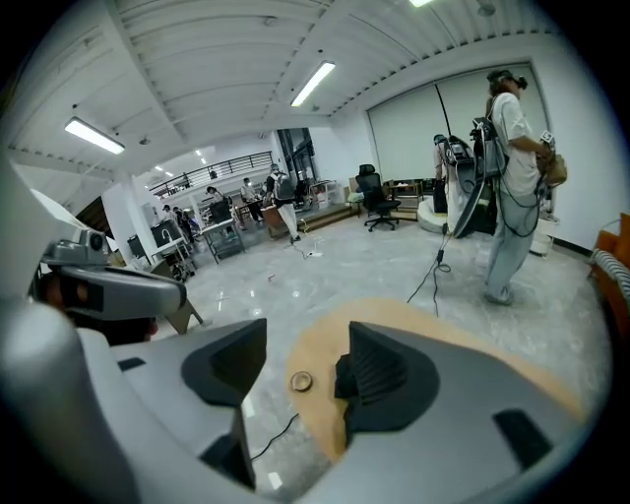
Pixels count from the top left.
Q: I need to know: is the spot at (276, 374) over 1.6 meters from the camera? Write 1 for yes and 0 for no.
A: 0
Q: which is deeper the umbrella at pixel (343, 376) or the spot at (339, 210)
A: spot at (339, 210)
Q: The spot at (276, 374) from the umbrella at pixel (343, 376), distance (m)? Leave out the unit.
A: 0.67
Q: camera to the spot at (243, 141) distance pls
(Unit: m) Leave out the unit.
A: 4.43
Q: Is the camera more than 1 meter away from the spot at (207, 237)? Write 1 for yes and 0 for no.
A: 1
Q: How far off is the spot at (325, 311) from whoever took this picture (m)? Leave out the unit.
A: 1.13
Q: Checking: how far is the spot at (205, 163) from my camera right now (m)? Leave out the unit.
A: 4.52
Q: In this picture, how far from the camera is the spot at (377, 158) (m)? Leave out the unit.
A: 3.01
